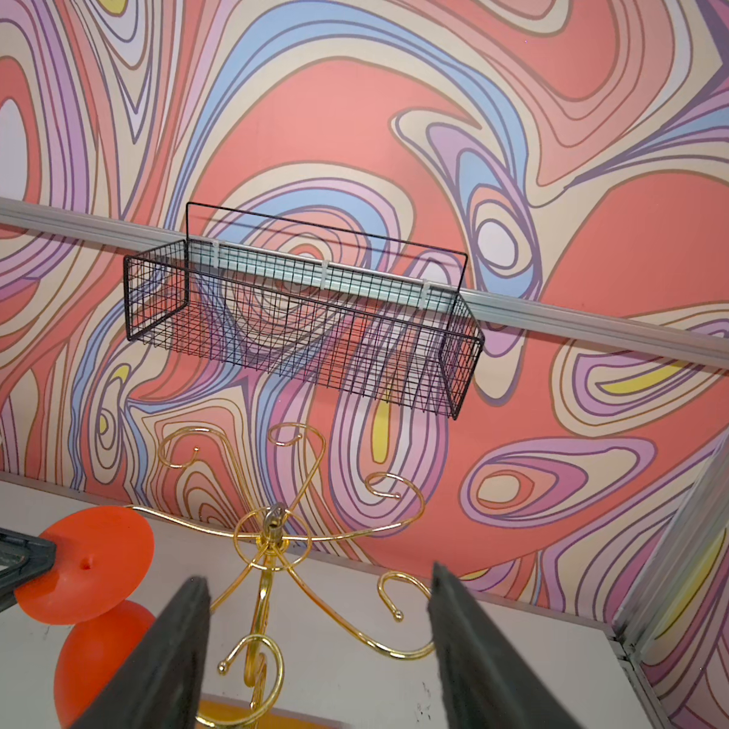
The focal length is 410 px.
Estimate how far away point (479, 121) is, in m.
0.504
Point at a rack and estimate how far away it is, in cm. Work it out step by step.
Position in the image: (358, 330)
Edges: (286, 375), (322, 225)
Size in pixels = sqrt((322 - 286)**2 + (375 - 225)**2) = 154 px
True size ~ 21.8 cm
Depth = focal length * true size / size in pixels = 410 * 21.8 / 154 = 58.0 cm
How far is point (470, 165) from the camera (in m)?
0.521
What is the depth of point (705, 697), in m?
0.555
